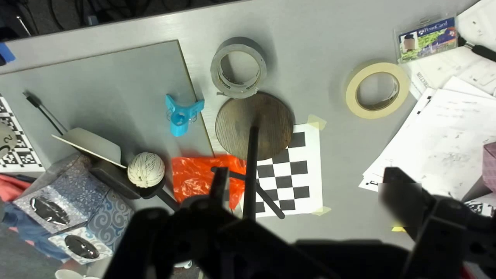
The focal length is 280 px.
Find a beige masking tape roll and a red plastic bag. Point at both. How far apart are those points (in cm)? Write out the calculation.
Beige masking tape roll: pixel (371, 111), depth ≈ 57.2 cm
Red plastic bag: pixel (192, 173), depth ≈ 68.6 cm
Gap in the image plane ≈ 40.7 cm
Depth gap = 68.6 - 57.2 = 11.4 cm
Total distance = √(gap in the image plane² + depth gap²) = √(40.7² + 11.4²) = 42.3 cm
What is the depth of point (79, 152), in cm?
68.6
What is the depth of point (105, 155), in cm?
58.0
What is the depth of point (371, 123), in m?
0.618
